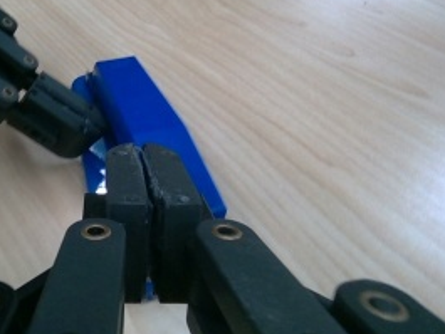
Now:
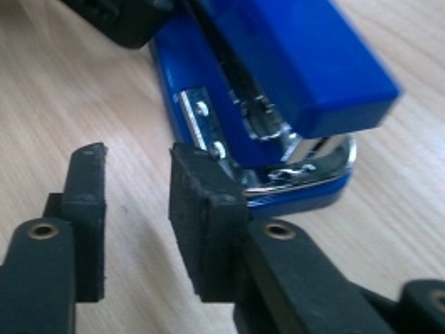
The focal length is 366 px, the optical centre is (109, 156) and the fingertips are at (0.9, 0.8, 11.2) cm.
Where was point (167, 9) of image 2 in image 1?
[95, 133]
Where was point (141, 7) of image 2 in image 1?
[74, 134]
